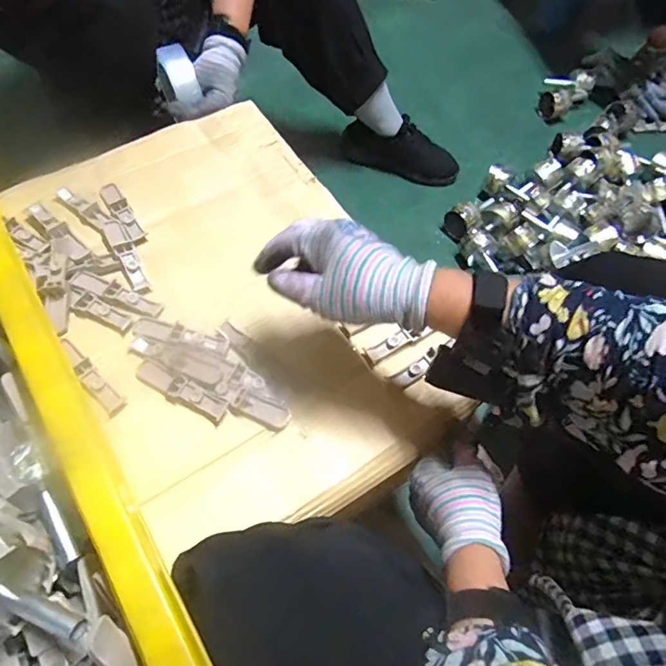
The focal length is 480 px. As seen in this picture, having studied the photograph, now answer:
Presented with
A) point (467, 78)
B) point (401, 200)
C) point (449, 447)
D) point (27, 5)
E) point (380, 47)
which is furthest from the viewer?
point (380, 47)

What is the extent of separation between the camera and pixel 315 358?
1.521 feet

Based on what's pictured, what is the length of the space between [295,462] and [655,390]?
0.284 meters

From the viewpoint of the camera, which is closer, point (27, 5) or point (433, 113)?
point (27, 5)

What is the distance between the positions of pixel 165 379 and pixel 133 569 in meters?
0.191

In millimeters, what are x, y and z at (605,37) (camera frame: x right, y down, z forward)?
(719, -782, 1281)

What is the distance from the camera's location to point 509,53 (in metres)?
1.117

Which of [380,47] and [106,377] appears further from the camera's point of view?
[380,47]

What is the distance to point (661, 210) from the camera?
914 millimetres

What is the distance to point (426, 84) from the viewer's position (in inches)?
49.23

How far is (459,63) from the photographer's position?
46.73 inches

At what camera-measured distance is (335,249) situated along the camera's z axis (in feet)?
1.145

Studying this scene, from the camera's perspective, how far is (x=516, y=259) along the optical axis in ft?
2.851

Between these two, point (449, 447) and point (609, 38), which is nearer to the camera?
point (449, 447)

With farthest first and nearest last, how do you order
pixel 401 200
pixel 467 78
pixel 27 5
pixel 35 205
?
pixel 467 78 → pixel 401 200 → pixel 27 5 → pixel 35 205

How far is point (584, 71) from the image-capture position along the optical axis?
1067 millimetres

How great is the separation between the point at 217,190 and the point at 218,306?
178 millimetres

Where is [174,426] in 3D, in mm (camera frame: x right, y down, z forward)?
(-145, 85, 442)

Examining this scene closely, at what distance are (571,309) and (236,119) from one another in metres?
0.502

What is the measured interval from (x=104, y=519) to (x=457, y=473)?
10.77 inches

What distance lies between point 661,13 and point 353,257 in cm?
128.9

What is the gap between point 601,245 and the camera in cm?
83.2

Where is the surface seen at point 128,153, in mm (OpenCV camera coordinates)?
(-257, -225, 608)
